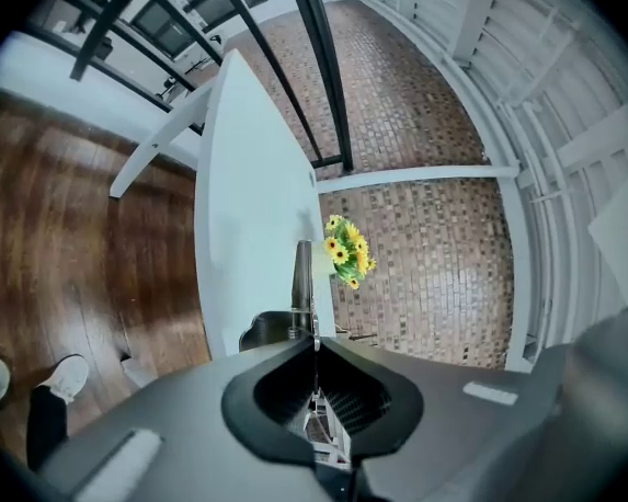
[request] How far back from the surface at [449, 196] is the surface at [368, 139] along the optical axis? Use cm.
[reply] 19.5
[request] If I'm looking through this camera, how far away is the surface at [389, 180]? Use cm.
[reply] 112.4
[request] Estimate the distance between the camera and the surface at [457, 184]. Use cm.
[reply] 109.6
[request] Depth to the surface at [339, 291], please. Use cm.
[reply] 131.1
